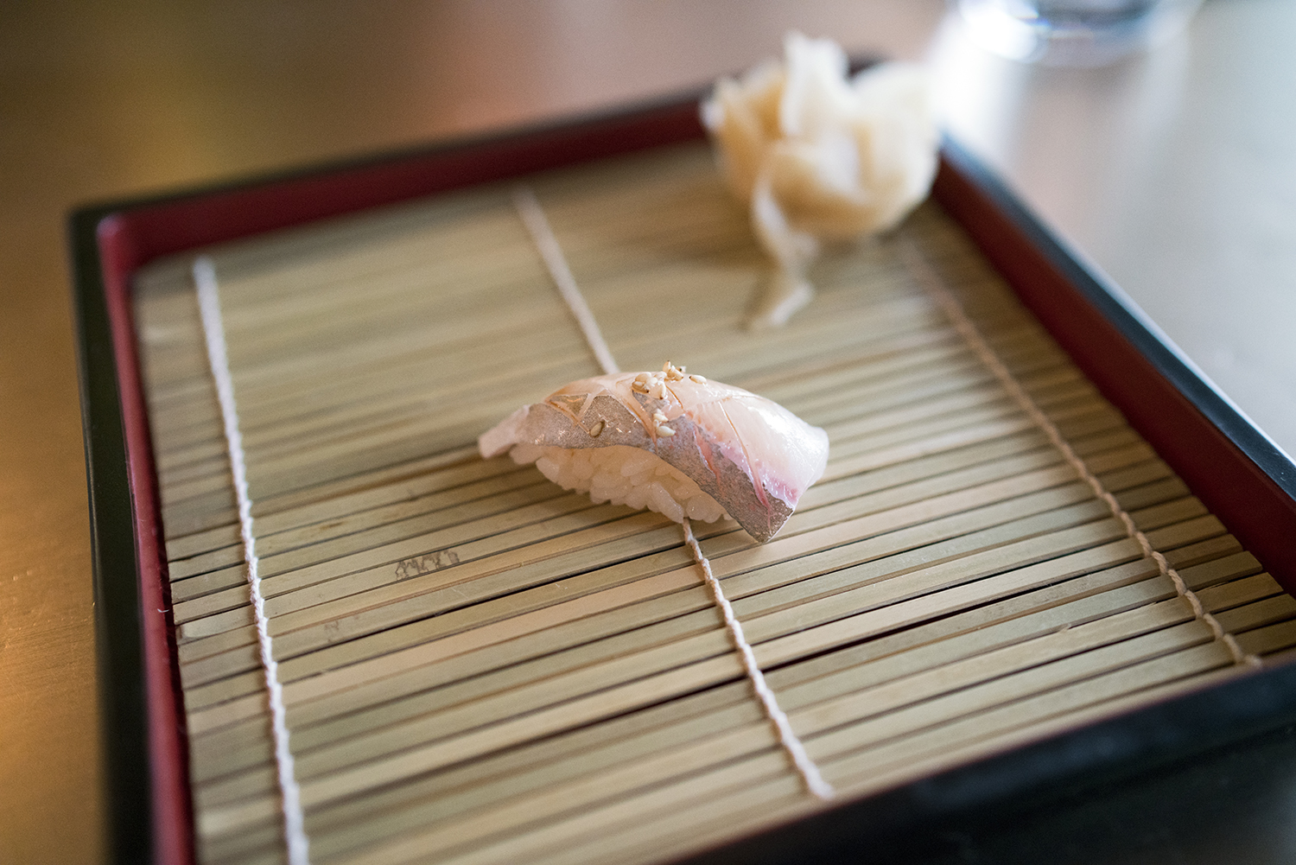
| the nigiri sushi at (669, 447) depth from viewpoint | 27.7 cm |
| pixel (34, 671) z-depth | 28.1 cm |
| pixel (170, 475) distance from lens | 30.0 cm |
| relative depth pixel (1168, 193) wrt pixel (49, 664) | 11.4 cm |
